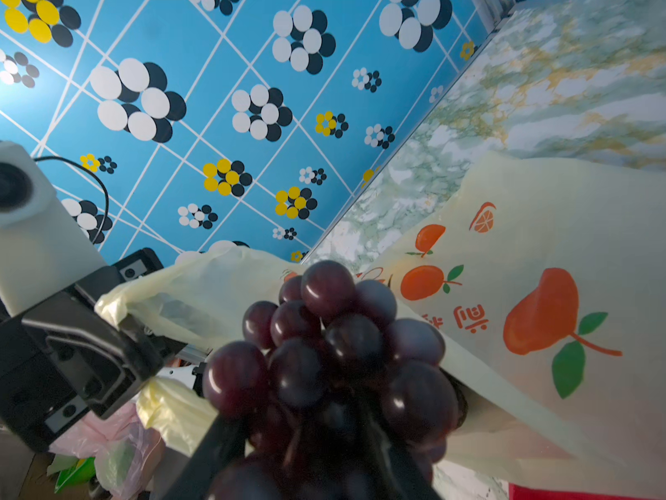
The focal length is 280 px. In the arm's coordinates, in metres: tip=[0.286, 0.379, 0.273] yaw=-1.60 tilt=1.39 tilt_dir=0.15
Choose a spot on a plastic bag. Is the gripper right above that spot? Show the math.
Plastic bag: at (171, 410)
Spot straight below the gripper: (294, 401)
Offset right in the picture ≈ -0.065 m
Offset up in the picture ≈ 0.010 m, ignoring height (the point only appears below the landing spot because of the viewpoint)
Picture right, in the arm's axes = (cos(yaw), sin(yaw)) = (cos(-1.60), sin(-1.60)) = (-0.029, -1.000)
Picture up, in the arm's axes = (-sin(yaw), cos(yaw)) = (1.000, -0.029)
Move = offset right × picture right + offset up × picture up = -0.065 × (-0.029, -1.000) + 0.010 × (1.000, -0.029) = (0.012, 0.065) m
Goal = tip + move = (0.286, 0.379) + (0.012, 0.065) = (0.298, 0.444) m
Distance to move = √(0.012² + 0.065²) = 0.066 m
Lined up (within 0.02 m)? 0.066 ≥ 0.02, so no
